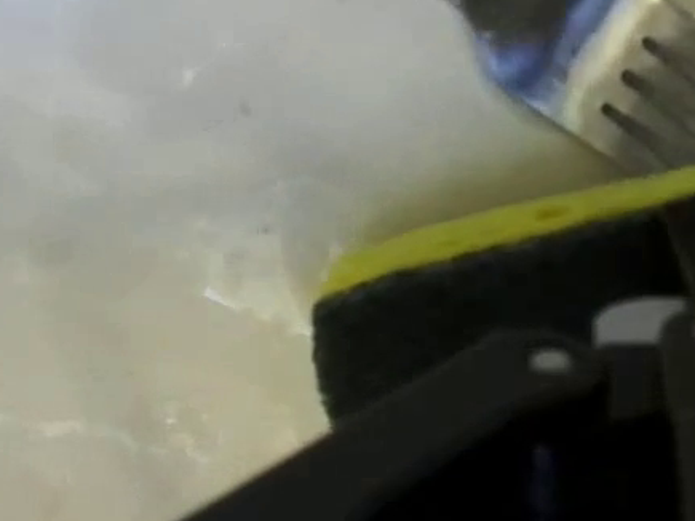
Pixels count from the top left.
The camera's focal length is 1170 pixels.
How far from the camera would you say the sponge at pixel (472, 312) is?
172mm

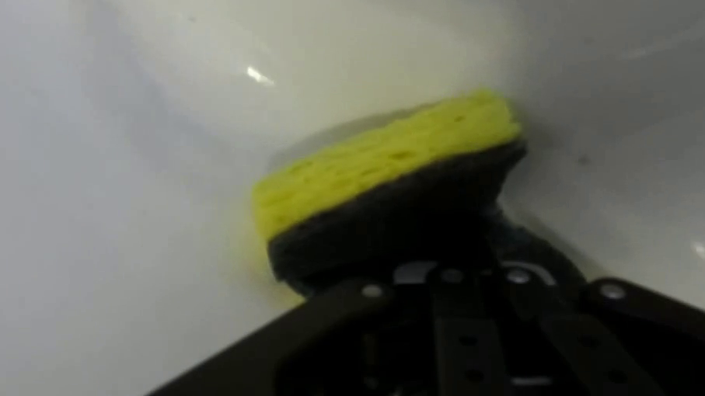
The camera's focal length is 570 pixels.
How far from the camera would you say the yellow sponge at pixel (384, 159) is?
145mm

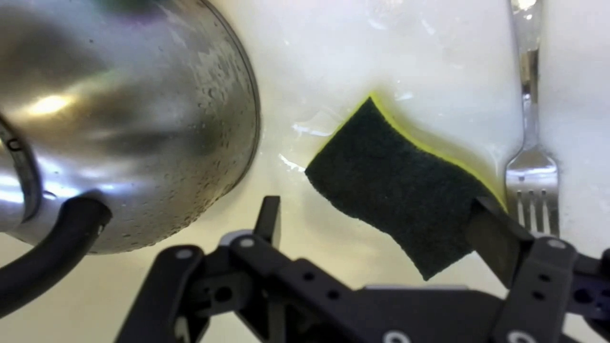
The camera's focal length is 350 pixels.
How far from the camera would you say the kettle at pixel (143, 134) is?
182mm

